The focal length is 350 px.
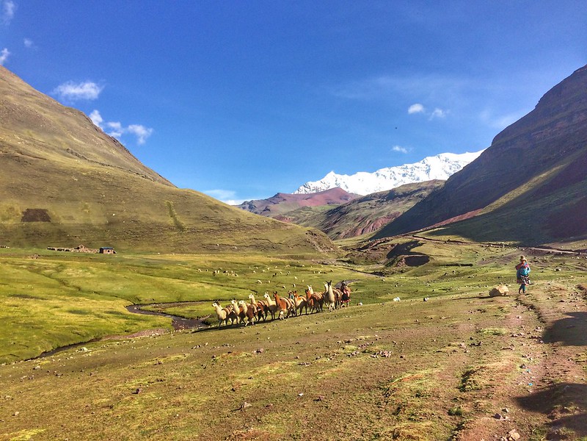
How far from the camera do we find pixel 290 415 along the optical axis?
477 inches

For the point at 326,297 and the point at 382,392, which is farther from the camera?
the point at 326,297

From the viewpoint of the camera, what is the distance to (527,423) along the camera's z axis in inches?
378

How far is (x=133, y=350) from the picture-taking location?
30.7 metres

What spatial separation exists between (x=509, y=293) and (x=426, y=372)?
87.5ft

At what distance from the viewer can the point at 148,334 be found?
5044 centimetres

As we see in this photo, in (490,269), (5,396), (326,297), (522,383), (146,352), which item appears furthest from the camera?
(490,269)

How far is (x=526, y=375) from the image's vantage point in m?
12.9

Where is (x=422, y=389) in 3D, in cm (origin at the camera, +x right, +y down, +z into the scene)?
(459, 602, 1252)

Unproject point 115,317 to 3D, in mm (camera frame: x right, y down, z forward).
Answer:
(-29023, 15858, 57312)

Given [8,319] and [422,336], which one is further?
[8,319]

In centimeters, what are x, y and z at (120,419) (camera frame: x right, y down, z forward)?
(-688, 790, 1398)

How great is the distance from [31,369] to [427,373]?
3134 centimetres

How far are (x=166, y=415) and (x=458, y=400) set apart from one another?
35.1 ft

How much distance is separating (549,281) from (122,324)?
6076 centimetres

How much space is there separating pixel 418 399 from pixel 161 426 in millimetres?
9165

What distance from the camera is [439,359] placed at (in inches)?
634

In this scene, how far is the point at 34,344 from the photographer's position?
43031 millimetres

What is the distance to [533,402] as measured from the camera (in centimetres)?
1083

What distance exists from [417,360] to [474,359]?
7.77ft

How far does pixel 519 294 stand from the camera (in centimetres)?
3397

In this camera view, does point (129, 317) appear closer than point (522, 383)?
No

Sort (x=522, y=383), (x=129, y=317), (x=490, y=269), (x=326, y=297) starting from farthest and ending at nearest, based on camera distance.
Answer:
(x=490, y=269), (x=129, y=317), (x=326, y=297), (x=522, y=383)
